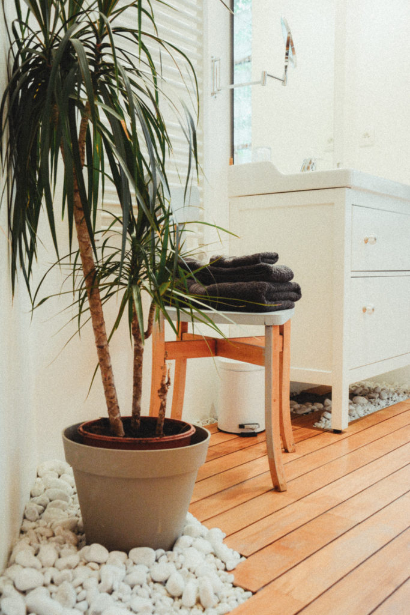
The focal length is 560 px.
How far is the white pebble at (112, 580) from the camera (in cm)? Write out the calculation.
Edge pixels: (109, 564), (109, 593)
True size ≈ 5.3 cm
Size in pixels = 593 − 564 = 29 px
Distance from the camera = focal length × true size / size in pixels = 560 × 5.3 / 29 = 102.3 cm
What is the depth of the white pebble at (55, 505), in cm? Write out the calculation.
Edge pixels: (48, 504), (68, 506)
True size ≈ 5.0 cm
Size in pixels = √((68 − 48)² + (506 − 504)²) = 20 px
Distance from the camera = focal length × true size / size in pixels = 560 × 5.0 / 20 = 140.0 cm
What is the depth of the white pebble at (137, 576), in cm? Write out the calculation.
Edge pixels: (125, 576), (148, 576)
True size ≈ 4.4 cm
Size in pixels = 148 − 125 = 23 px
Distance from the camera = focal length × true size / size in pixels = 560 × 4.4 / 23 = 107.1 cm
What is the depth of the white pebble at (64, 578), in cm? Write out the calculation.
Edge pixels: (52, 579), (72, 574)
True size ≈ 3.9 cm
Size in pixels = √((72 − 52)² + (579 − 574)²) = 21 px
Distance from the camera = focal length × true size / size in pixels = 560 × 3.9 / 21 = 104.0 cm
